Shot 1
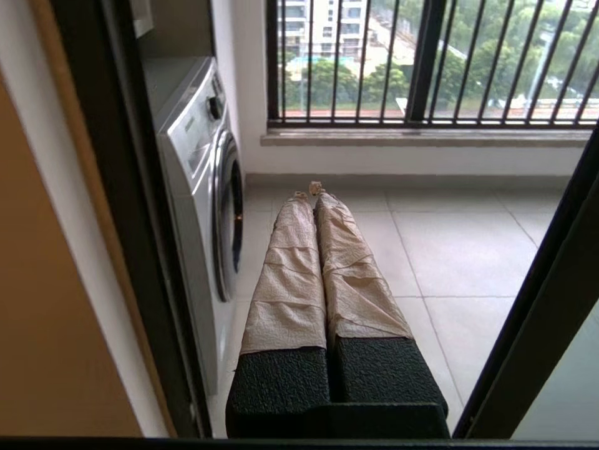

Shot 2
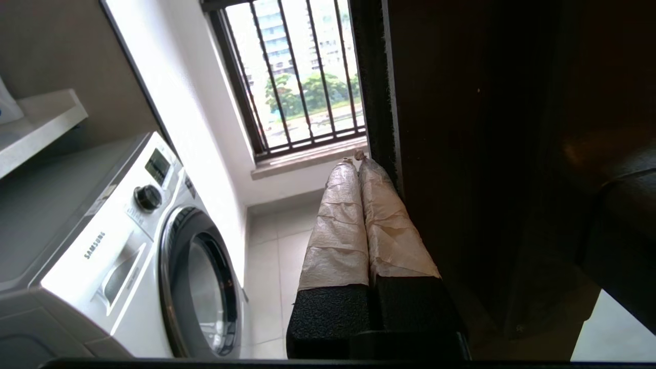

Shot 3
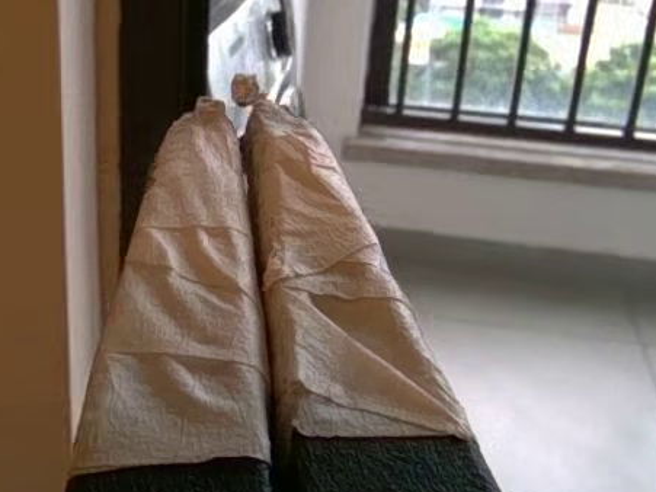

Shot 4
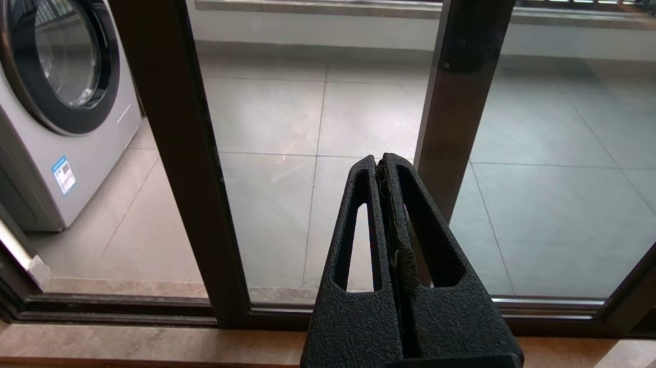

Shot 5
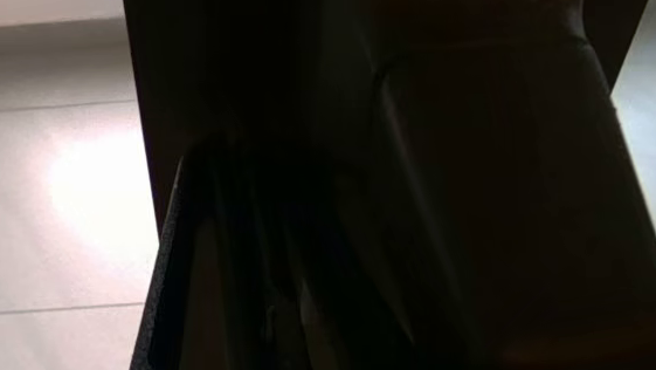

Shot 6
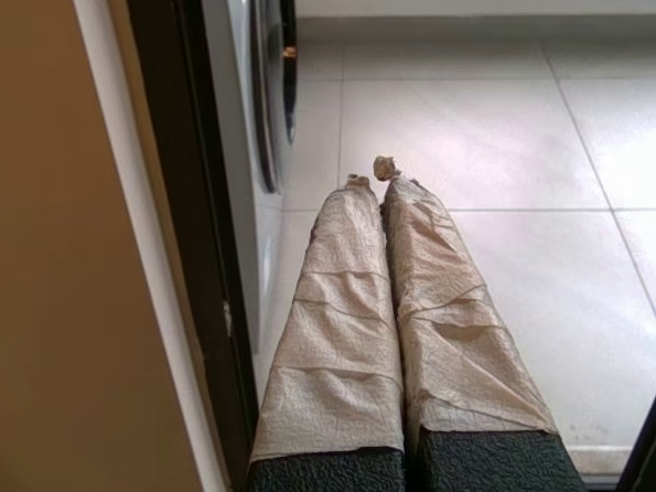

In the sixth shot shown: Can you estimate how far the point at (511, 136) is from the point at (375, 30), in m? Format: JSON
{"value_m": 0.731}
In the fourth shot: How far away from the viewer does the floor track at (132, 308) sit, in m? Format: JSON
{"value_m": 1.023}
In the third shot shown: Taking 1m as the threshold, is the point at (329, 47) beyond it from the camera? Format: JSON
{"value": true}
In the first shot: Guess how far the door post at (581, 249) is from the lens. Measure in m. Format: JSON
{"value_m": 0.497}
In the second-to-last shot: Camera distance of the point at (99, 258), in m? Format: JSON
{"value_m": 1.526}
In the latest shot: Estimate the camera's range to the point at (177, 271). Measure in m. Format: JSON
{"value_m": 0.711}
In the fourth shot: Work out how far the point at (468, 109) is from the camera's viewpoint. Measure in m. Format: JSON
{"value_m": 0.562}
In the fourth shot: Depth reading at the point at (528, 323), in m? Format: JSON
{"value_m": 0.919}
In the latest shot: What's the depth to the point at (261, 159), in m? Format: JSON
{"value_m": 1.133}
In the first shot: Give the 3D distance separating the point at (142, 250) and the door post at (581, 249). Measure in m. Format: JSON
{"value_m": 0.517}
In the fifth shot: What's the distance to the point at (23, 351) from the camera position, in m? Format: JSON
{"value_m": 1.336}
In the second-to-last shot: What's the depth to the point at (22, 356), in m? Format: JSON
{"value_m": 1.328}
